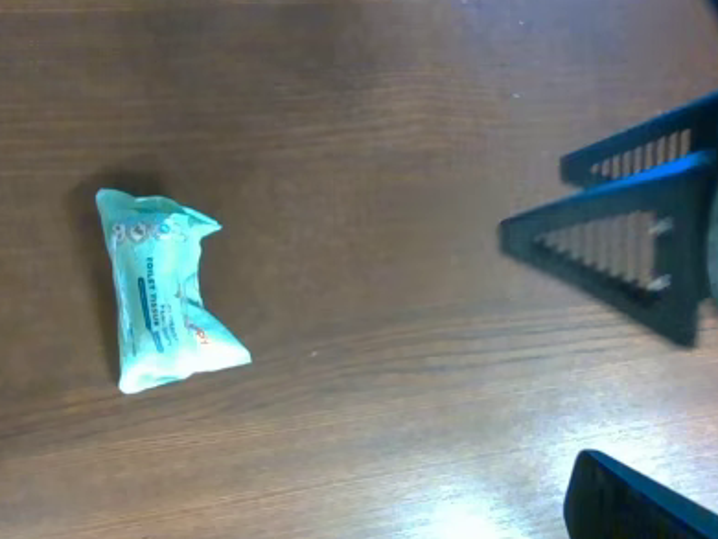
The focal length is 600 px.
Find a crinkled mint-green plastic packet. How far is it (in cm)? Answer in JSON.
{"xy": [177, 343], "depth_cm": 35.5}
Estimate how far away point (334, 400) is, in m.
0.422
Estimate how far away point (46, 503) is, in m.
0.383
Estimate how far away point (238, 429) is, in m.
0.408
